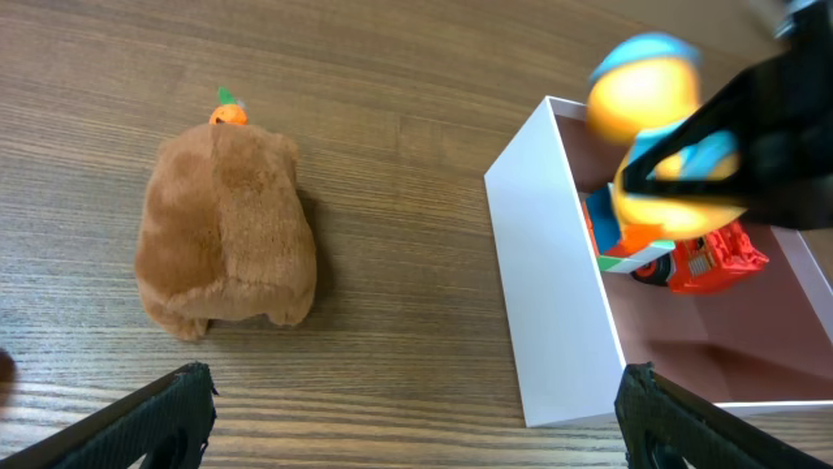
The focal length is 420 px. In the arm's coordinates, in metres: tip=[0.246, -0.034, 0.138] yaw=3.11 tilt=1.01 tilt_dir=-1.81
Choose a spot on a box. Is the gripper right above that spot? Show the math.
Box: at (736, 343)
Going straight down, the gripper lands at: (324, 435)
Error right in the image ≈ 0.285 m
Error up in the image ≈ 0.066 m
Image right, in the arm's axes = (cos(yaw), sin(yaw)) = (cos(3.11), sin(3.11)) = (-1.000, 0.032)
Image up, in the arm's axes = (-sin(yaw), cos(yaw)) = (-0.032, -1.000)
Move = error right × image right + error up × image up = 0.285 × (-1.000, 0.032) + 0.066 × (-0.032, -1.000) = (-0.287, -0.057) m
Target = tip + move = (0.246, -0.034) + (-0.287, -0.057) = (-0.041, -0.091) m
Length of the move = √((-0.287)² + (-0.057)²) = 0.293 m
Lined up (within 0.02 m)? 0.293 ≥ 0.02, so no
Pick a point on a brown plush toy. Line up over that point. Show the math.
Brown plush toy: at (227, 246)
Going straight down, the gripper lands at: (324, 435)
Error right in the image ≈ -0.057 m
Error up in the image ≈ 0.063 m
Image right, in the arm's axes = (cos(yaw), sin(yaw)) = (cos(3.11), sin(3.11)) = (-1.000, 0.032)
Image up, in the arm's axes = (-sin(yaw), cos(yaw)) = (-0.032, -1.000)
Move = error right × image right + error up × image up = -0.057 × (-1.000, 0.032) + 0.063 × (-0.032, -1.000) = (0.055, -0.065) m
Target = tip + move = (0.246, -0.034) + (0.055, -0.065) = (0.301, -0.099) m
Length of the move = √(0.055² + (-0.065)²) = 0.085 m
Lined up already (within 0.02 m)? 0.085 ≥ 0.02, so no
